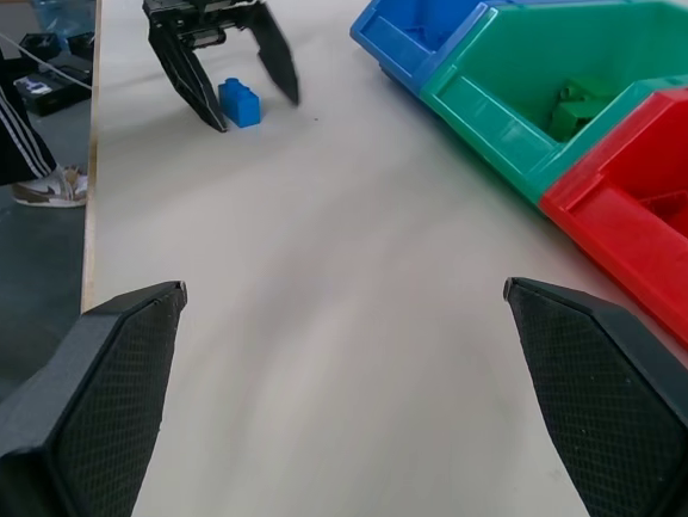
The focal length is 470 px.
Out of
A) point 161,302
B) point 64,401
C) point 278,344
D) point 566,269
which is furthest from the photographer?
point 566,269

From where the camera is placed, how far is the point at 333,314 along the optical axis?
0.197 meters

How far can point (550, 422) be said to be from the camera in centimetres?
8.6

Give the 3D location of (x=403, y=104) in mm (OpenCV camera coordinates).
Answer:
(43, -111, 340)

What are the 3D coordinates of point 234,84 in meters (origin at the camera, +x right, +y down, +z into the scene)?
(-0.071, -0.112, 0.299)

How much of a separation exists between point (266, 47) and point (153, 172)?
124 mm

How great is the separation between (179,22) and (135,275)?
0.177m

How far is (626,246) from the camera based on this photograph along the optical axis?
19.6 cm

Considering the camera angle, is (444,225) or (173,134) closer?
(444,225)

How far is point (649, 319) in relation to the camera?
0.200 m

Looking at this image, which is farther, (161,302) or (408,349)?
(408,349)

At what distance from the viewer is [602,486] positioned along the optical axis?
0.233ft

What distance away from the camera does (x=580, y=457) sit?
3.03 inches

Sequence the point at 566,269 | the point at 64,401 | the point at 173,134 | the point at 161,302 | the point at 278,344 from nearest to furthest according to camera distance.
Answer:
the point at 64,401 → the point at 161,302 → the point at 278,344 → the point at 566,269 → the point at 173,134

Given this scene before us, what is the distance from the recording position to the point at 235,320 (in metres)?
0.191

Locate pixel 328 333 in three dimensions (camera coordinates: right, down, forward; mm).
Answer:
(-6, 30, 189)

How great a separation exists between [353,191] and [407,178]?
34 mm

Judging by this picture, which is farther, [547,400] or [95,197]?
[95,197]

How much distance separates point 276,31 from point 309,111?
0.185ft

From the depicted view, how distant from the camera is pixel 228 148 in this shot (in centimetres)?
28.5

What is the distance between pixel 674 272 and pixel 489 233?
0.079 m

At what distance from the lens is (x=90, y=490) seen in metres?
0.059

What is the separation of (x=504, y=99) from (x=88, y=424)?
1.024ft
